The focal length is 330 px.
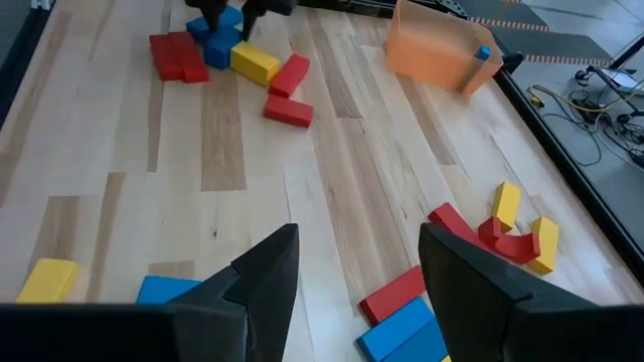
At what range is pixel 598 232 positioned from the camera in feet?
1.508

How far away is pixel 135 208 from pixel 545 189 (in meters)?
0.540

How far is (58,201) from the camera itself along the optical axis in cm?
29.3

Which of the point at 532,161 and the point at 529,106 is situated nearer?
the point at 532,161

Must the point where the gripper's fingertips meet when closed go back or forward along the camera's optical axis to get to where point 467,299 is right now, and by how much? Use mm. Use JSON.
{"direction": "back", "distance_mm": 33}

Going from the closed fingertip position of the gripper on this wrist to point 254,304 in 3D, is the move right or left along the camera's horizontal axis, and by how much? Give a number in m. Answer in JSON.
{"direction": "left", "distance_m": 0.025}

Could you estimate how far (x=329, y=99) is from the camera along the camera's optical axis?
0.474 m

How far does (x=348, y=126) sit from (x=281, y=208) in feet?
0.547

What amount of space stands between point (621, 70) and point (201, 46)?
363.8 cm

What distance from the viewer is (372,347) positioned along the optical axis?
0.911 feet

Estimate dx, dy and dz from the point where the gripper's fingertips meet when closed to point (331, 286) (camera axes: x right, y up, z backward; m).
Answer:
(-0.006, -0.082, -0.206)

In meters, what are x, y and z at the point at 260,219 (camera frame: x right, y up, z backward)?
(-0.069, -0.039, -0.336)

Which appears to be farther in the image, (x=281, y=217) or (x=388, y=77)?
(x=388, y=77)

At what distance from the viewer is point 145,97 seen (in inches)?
15.24

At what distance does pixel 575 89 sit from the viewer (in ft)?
8.656

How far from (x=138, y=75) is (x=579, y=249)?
0.614m

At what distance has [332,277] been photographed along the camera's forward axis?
32.1 centimetres

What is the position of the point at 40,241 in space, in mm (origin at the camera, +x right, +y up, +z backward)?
(-240, -50, -270)

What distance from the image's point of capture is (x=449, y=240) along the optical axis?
3.51 inches

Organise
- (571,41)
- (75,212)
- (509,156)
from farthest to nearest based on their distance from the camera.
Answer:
(571,41) > (509,156) > (75,212)

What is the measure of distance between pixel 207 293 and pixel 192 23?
0.501 metres

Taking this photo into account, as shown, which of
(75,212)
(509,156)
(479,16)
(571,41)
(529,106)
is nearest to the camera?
(75,212)

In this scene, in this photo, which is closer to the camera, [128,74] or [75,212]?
[75,212]

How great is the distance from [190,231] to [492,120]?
50.2 cm

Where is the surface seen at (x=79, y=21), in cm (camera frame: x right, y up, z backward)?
(-33.0, 21.4, -43.0)

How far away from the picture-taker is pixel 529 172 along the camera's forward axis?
498 mm

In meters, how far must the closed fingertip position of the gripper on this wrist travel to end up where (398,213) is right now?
0.289
